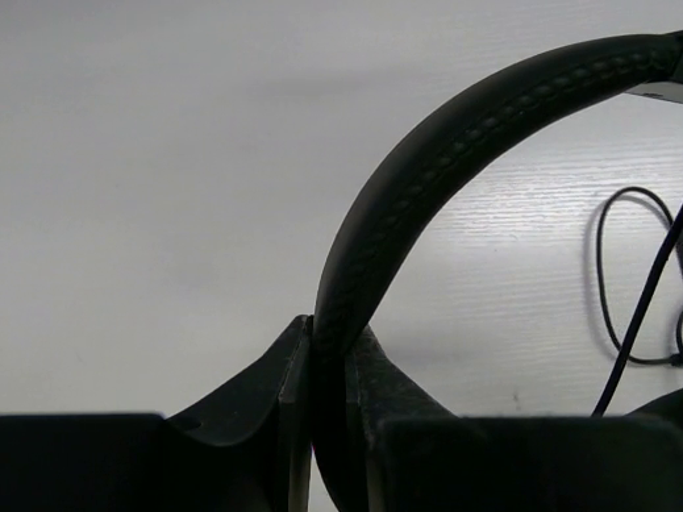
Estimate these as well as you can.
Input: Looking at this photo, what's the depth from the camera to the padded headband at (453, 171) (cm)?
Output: 10.2 centimetres
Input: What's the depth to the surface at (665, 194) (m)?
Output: 0.336 metres
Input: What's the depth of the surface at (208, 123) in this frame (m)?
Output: 0.380 metres
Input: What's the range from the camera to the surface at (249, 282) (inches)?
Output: 14.1 inches
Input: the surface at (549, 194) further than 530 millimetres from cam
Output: no
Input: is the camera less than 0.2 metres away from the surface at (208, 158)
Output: no
